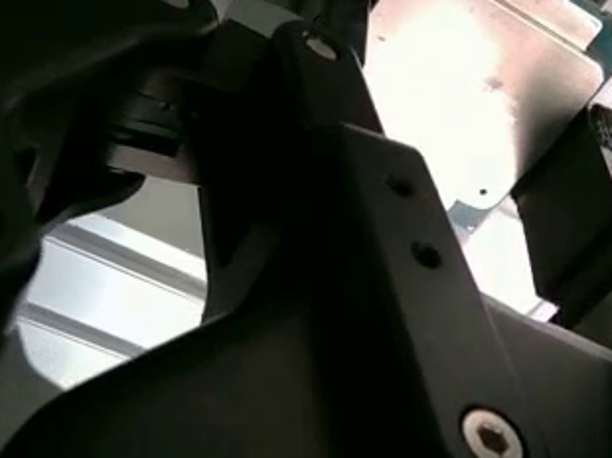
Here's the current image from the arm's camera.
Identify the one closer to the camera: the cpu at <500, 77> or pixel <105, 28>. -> Pixel <105, 28>
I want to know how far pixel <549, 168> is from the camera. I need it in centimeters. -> 15.8 cm
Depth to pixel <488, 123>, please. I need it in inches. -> 6.1 in
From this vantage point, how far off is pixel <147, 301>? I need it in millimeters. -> 245 mm
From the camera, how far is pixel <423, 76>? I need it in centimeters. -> 14.8 cm
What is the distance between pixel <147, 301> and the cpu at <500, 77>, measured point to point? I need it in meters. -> 0.138 m
